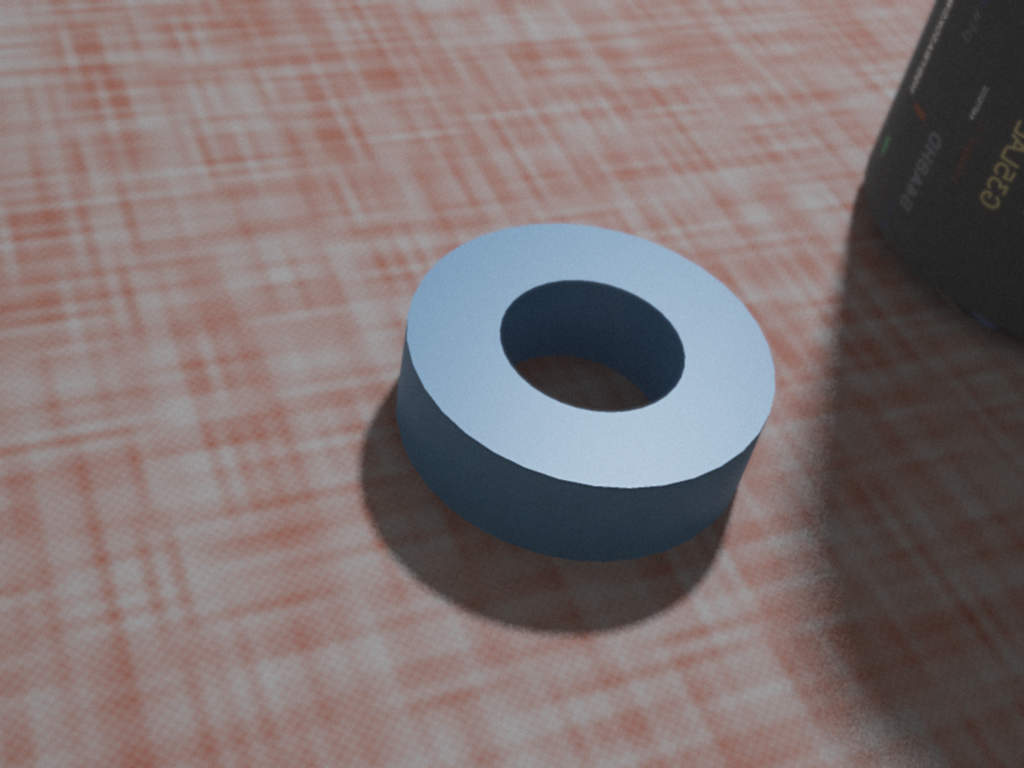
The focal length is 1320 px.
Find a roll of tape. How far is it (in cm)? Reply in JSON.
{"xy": [552, 448], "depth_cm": 20.4}
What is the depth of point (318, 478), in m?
0.218
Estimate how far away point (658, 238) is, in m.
0.276
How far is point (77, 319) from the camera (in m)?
0.234
